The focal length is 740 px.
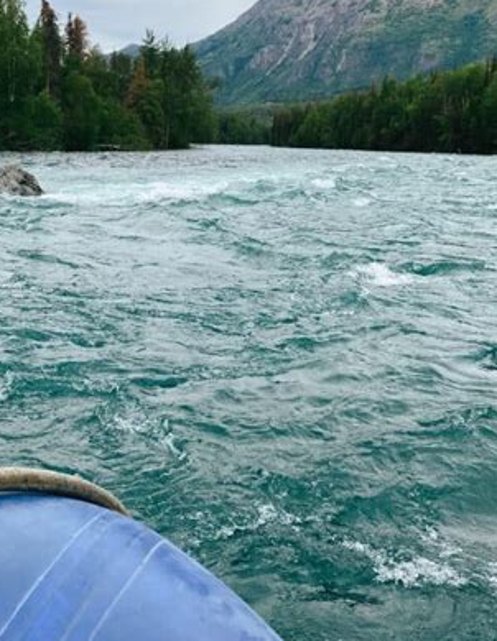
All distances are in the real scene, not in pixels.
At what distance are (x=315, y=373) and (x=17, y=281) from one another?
4360 millimetres

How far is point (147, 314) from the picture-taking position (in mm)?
7683

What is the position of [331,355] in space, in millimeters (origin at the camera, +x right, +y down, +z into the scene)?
(743, 314, 6700)

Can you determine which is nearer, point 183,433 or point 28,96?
point 183,433

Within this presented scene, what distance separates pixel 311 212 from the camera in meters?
16.5

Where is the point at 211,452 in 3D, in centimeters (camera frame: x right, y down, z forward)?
(-24, 87, 487)

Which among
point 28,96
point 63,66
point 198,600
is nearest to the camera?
point 198,600

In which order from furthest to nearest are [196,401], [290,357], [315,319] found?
[315,319] > [290,357] > [196,401]

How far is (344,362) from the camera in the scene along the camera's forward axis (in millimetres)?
6539

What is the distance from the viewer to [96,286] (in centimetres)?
882

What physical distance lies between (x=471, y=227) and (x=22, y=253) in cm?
894

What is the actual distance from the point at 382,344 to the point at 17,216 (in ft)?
33.2

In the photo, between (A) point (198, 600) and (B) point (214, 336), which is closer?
(A) point (198, 600)

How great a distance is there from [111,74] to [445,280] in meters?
60.5

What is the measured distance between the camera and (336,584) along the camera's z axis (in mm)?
3656

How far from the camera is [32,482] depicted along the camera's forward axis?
228 cm

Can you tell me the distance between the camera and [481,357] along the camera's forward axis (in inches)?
268

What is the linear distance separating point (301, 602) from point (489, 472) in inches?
73.6

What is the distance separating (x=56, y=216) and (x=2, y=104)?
109 feet

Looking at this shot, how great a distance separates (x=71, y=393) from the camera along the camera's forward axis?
5578 millimetres

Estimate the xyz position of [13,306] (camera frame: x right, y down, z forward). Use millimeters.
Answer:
(-2500, -149, 7740)

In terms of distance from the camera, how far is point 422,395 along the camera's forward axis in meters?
5.91
